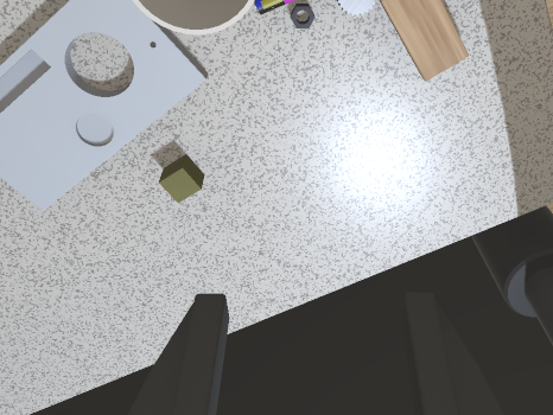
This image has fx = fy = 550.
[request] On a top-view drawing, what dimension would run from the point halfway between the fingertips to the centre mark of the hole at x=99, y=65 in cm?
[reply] 15
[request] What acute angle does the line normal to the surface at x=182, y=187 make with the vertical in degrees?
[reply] 0
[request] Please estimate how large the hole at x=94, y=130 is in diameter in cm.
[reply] 3
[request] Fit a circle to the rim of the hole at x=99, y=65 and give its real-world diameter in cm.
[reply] 5
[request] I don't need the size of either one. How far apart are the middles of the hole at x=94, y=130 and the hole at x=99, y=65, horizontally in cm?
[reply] 5
